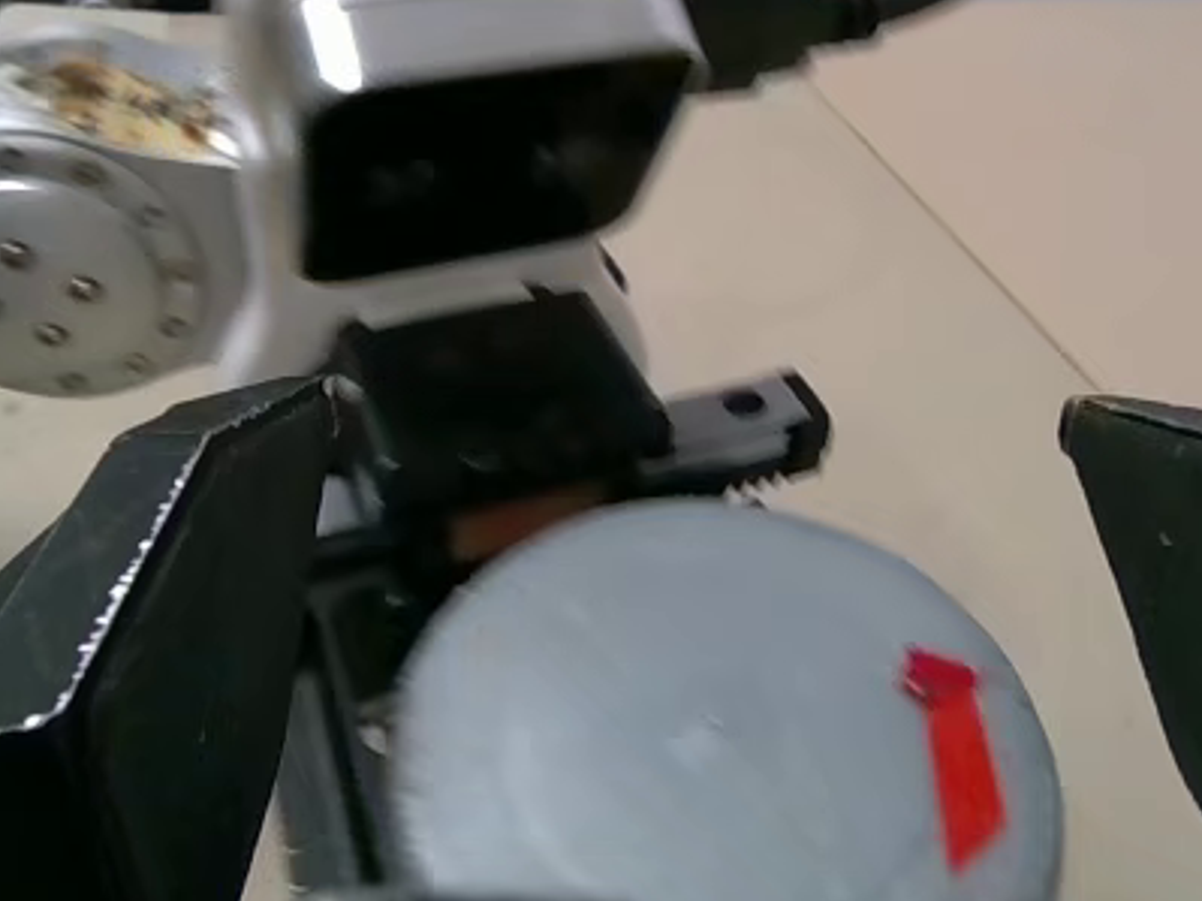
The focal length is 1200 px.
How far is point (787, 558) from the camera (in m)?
0.105
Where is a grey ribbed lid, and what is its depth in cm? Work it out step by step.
Location: (715, 772)
Edges: (390, 753), (1049, 753)
Size in the image = 1049 - 390 = 659 px
Actual size ≈ 5.1 cm
Distance from the camera = focal length * actual size / size in the image = 1200 * 5.1 / 659 = 9.3 cm
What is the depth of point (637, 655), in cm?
9.5
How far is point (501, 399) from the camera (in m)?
0.150
